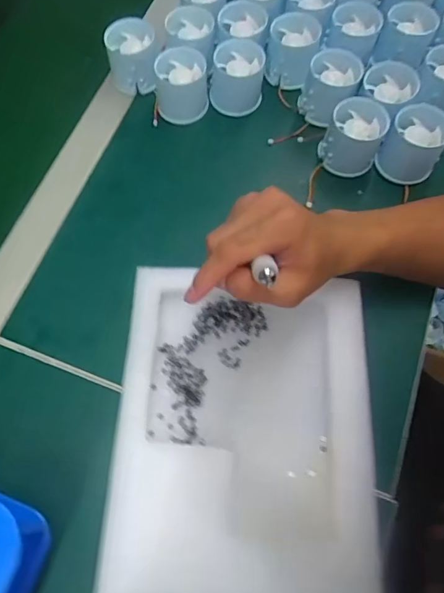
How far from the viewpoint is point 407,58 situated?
1.552 feet

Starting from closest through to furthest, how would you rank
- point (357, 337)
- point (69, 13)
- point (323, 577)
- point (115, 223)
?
point (323, 577)
point (357, 337)
point (115, 223)
point (69, 13)

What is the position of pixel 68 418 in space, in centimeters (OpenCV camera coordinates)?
(-12.8, 10.1, 37.7)

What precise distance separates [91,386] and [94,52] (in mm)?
1087

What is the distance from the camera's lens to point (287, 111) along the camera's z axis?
19.10 inches

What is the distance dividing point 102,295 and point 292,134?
0.253 meters

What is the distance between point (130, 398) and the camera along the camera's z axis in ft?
1.191

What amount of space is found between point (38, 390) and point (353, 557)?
26.7cm

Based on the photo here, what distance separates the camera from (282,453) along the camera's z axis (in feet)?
1.152

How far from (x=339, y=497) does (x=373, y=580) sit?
51 millimetres

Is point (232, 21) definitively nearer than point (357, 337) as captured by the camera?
No

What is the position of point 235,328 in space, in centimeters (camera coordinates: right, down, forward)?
(1.1, 2.7, 38.6)

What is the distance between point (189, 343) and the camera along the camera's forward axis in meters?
0.381

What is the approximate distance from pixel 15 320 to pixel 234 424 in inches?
8.35

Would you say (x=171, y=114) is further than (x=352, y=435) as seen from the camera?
Yes

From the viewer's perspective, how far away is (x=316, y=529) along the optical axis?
0.323 meters

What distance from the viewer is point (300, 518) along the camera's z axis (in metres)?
0.327

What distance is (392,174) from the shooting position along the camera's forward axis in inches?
17.96

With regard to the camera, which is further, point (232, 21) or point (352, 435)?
point (232, 21)

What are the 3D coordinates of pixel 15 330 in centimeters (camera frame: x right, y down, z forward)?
(-18.2, 3.0, 39.6)

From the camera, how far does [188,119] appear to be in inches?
18.73

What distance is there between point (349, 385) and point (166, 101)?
0.324 m

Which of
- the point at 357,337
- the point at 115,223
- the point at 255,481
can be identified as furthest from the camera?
the point at 115,223
